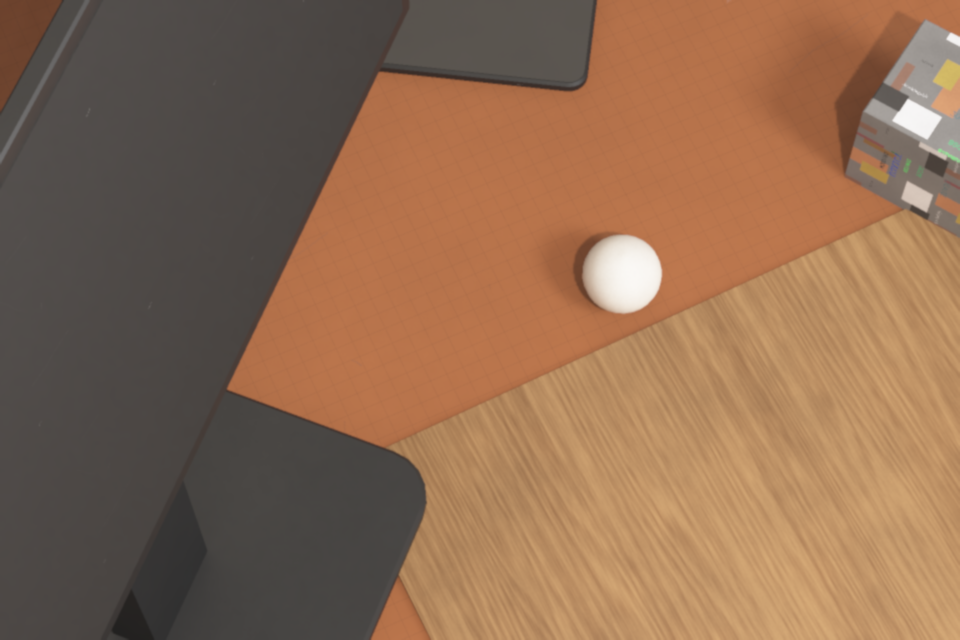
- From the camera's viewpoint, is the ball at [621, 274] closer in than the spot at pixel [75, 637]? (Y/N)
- N
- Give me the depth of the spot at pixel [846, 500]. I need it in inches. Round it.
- Looks like 46 inches.
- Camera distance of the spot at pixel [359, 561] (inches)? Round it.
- About 45 inches from the camera.
